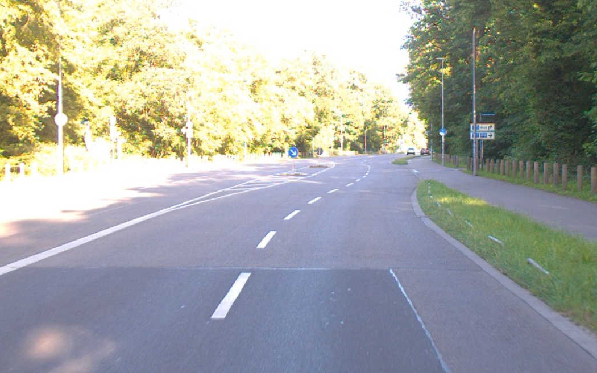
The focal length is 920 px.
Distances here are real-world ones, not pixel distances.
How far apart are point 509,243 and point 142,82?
58.8 m

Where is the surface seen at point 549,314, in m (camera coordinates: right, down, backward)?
(2.42, 1.18, -8.78)

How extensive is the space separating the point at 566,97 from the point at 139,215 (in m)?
19.8

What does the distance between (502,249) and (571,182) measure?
2026 cm

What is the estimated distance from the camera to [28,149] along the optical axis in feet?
158

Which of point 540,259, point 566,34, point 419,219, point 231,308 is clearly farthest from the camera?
point 566,34

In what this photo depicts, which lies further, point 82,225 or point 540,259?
point 82,225

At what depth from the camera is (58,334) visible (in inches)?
308

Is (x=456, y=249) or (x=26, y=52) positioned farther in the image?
(x=26, y=52)

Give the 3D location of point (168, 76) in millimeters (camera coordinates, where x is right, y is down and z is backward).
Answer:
(-9549, -7735, -68107)

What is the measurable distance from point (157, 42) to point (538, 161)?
3722 cm

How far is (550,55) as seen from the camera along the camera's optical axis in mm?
32049

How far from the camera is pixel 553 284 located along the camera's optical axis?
378 inches

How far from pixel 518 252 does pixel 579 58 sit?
74.9 feet

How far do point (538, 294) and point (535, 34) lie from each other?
27.6 m

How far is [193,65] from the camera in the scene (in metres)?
71.8

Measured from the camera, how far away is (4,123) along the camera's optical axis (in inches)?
1697

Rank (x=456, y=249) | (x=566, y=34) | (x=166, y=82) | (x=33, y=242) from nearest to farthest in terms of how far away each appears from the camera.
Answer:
(x=456, y=249) → (x=33, y=242) → (x=566, y=34) → (x=166, y=82)

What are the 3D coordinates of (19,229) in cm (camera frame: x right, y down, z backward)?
(-527, 76, -1780)

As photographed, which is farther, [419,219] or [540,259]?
[419,219]

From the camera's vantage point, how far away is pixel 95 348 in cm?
729

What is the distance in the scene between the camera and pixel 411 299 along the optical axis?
9599 mm

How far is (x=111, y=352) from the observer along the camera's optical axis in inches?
283
